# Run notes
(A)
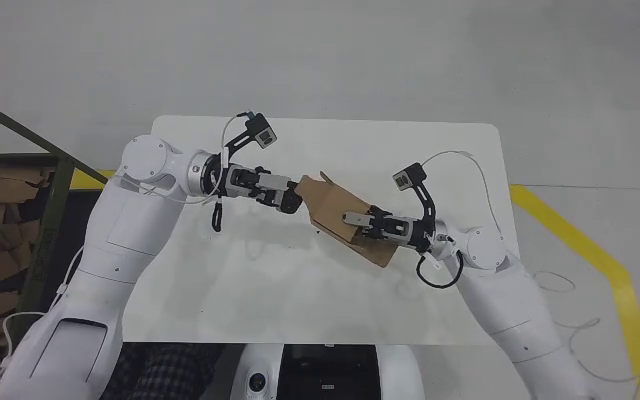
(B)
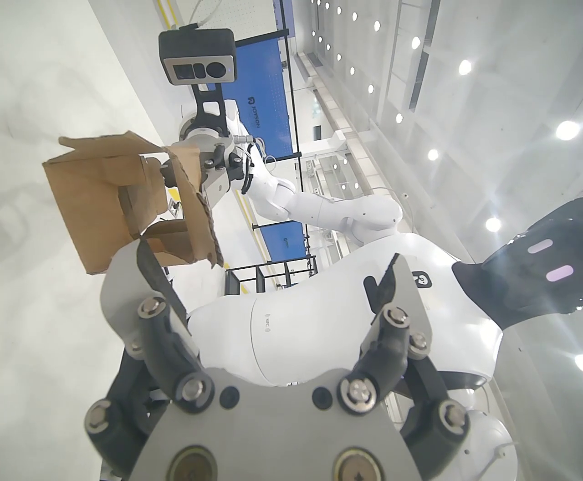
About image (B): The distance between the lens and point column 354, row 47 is 518.1cm.
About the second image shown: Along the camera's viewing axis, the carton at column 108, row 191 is 13.7cm out.
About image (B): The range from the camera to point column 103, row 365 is 31.6cm.
